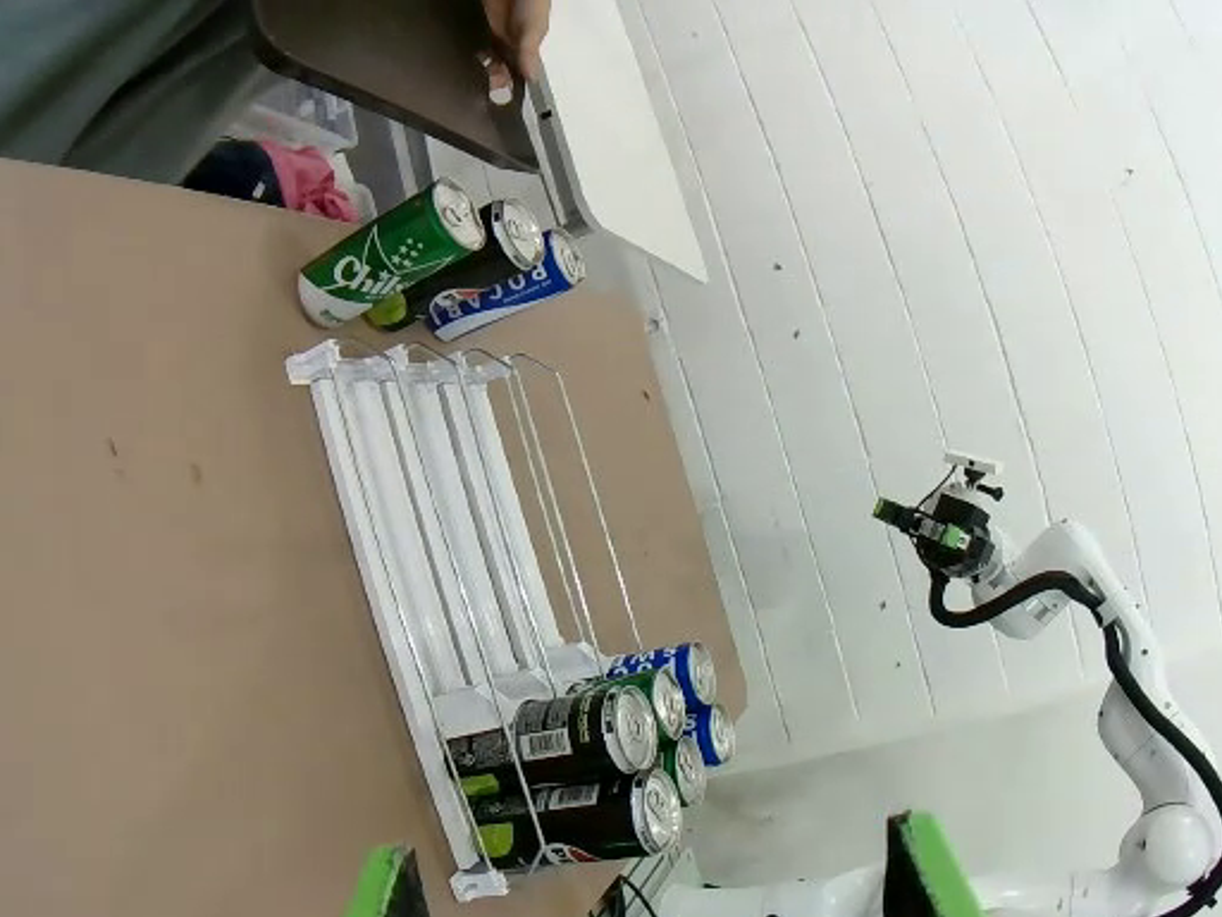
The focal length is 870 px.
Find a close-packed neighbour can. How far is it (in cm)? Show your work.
Pixel: (595, 736)
Edge pixels: (546, 700), (559, 780)
Size in pixels = sqrt((559 - 546)^2 + (780 - 700)^2) = 81 px
Physical size: about 5.0 cm
Distance = focal length * physical size / size in pixels = 870 * 5.0 / 81 = 53.7 cm
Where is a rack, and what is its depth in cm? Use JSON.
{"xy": [430, 464], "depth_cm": 62.7}
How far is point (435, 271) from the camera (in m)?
0.517
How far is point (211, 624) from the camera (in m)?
0.417
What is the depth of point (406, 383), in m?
0.614
